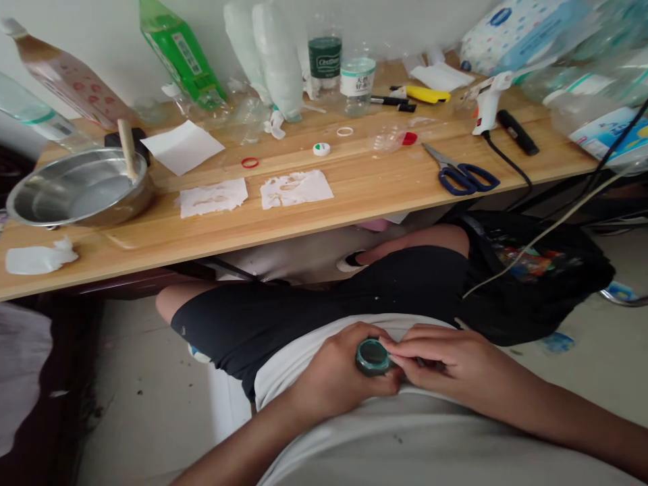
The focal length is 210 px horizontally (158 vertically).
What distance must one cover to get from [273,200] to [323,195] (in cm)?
8.3

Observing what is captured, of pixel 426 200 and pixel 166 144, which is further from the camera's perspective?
pixel 166 144

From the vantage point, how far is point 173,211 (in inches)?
13.64

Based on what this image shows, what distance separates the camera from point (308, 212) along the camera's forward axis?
334 mm

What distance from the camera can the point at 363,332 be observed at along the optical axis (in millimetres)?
250

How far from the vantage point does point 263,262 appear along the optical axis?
1046 millimetres

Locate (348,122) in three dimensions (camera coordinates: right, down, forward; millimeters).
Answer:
(50, -332, 444)

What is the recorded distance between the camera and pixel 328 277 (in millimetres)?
997

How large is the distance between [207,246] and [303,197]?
17.9cm

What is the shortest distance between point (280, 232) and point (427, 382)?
0.275 m

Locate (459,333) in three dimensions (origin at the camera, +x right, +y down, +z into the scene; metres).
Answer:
(0.124, 0.110, 0.202)

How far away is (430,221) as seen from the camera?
1.050 meters

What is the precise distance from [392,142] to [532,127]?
26.8 cm

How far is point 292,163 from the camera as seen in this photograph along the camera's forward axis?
390 mm

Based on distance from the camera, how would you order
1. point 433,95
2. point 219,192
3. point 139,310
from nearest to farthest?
point 219,192, point 433,95, point 139,310

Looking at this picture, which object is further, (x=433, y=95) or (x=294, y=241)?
(x=294, y=241)

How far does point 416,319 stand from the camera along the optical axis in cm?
33.1

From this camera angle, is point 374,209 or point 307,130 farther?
point 307,130

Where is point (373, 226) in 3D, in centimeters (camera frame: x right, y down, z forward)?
(22.2, -10.2, 97.2)

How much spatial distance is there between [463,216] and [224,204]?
2.529 ft

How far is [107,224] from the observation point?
31.1cm

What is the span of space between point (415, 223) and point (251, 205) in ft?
2.933

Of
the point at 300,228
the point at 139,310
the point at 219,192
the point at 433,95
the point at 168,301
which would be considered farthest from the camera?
the point at 139,310
